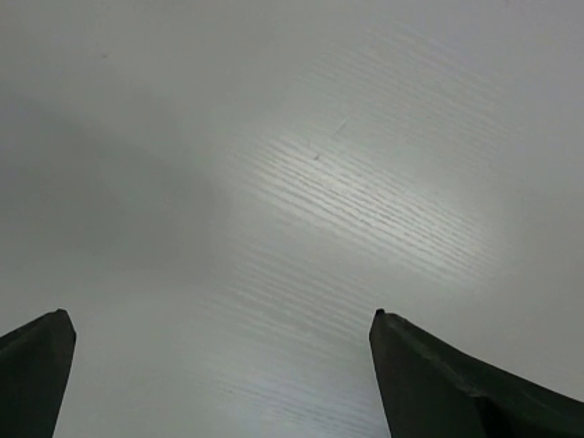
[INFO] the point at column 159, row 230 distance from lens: 282 mm
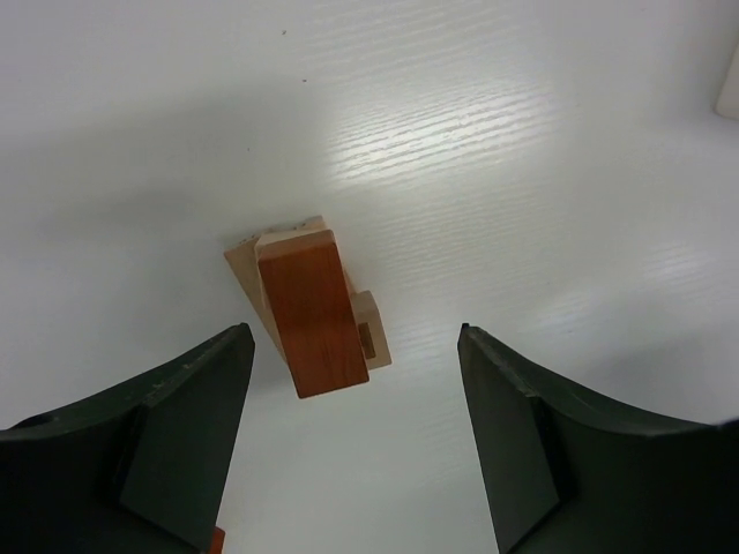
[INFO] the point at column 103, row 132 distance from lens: 213 mm
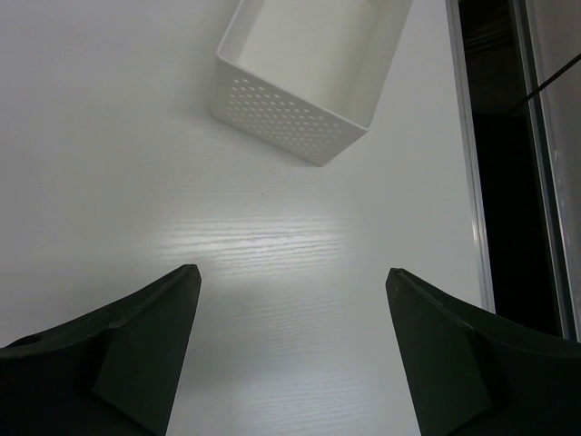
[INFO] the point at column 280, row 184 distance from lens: 338 mm
